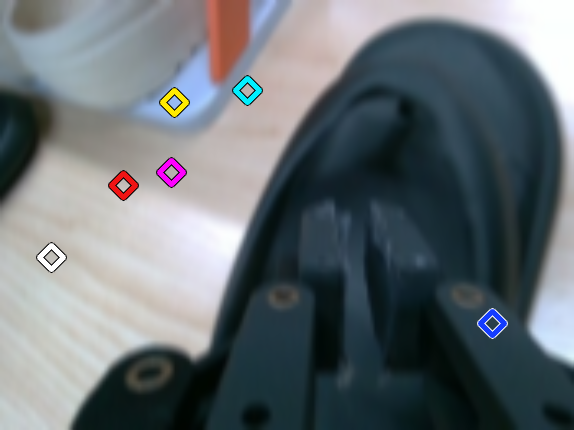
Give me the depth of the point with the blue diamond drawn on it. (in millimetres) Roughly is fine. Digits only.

61

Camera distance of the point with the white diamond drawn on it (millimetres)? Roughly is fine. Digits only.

228

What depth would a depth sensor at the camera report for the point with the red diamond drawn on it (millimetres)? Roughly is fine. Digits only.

237

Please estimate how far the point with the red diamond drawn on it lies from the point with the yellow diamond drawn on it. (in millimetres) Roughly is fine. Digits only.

57

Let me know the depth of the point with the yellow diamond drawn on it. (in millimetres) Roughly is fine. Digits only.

238

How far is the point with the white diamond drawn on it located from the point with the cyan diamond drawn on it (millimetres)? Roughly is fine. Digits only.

147

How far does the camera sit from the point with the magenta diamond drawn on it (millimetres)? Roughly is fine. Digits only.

231

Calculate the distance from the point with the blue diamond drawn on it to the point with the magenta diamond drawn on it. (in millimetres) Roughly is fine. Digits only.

201

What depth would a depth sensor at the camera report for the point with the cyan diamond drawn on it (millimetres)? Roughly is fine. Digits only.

243

